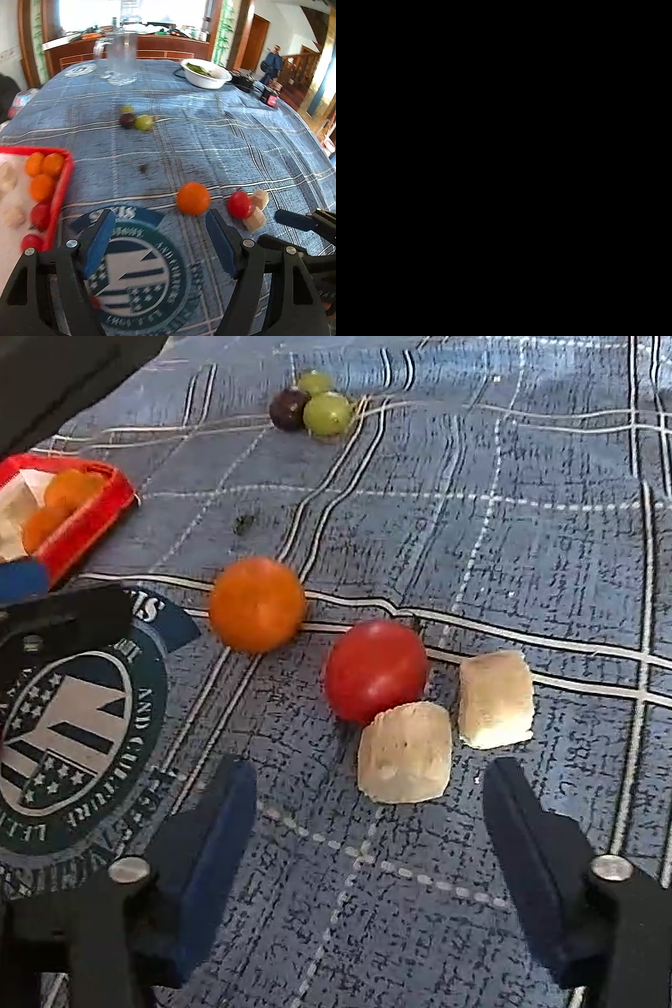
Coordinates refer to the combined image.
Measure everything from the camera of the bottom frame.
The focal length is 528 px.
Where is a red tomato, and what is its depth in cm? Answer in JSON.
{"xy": [375, 670], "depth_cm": 15.0}
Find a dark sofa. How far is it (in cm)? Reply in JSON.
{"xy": [10, 385], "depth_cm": 88.7}
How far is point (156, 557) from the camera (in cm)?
26.0
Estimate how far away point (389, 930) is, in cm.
12.6
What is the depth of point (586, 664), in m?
0.162
